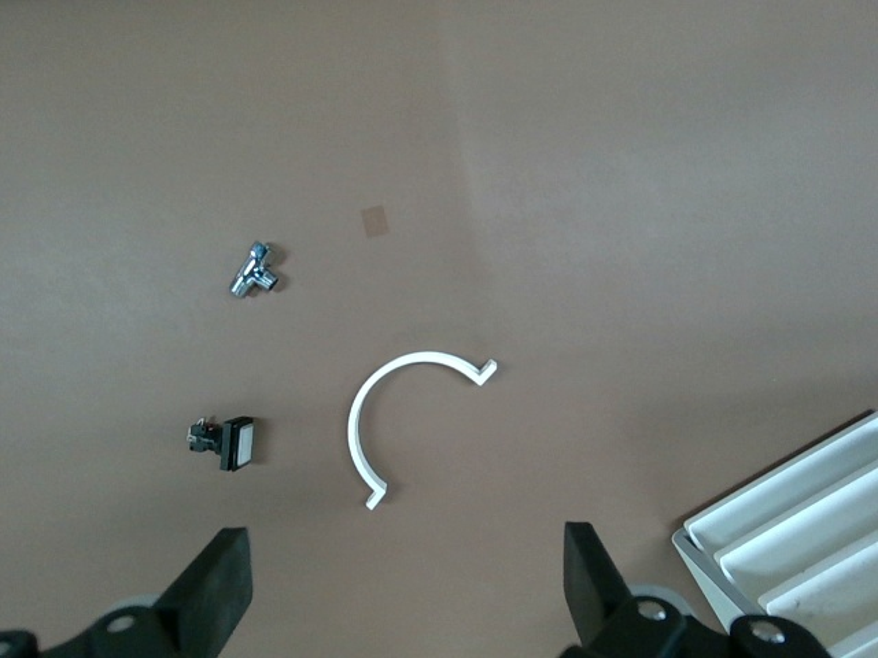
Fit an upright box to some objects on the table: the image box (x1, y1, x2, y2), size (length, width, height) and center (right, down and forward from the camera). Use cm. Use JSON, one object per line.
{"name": "black electrical switch", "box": [188, 417, 254, 472], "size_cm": [6.4, 4.8, 3.1], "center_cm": [-22.4, 11.5, 54.1]}
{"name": "white curved plastic part", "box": [347, 351, 498, 510], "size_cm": [19.4, 9.2, 2.2], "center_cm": [-3.7, 8.1, 54.5]}

